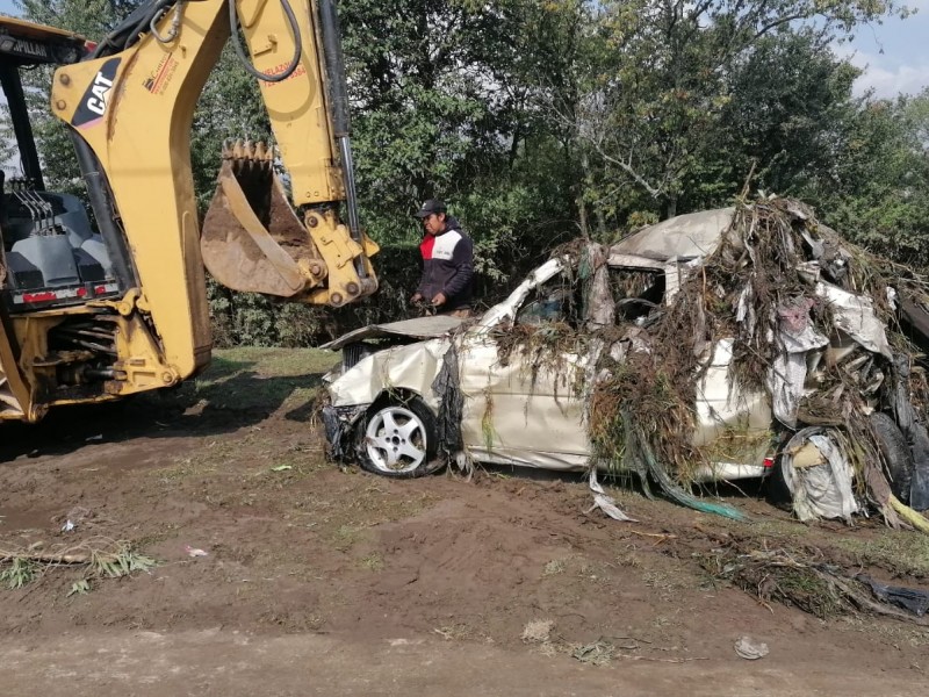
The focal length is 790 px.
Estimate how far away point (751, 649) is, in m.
3.730
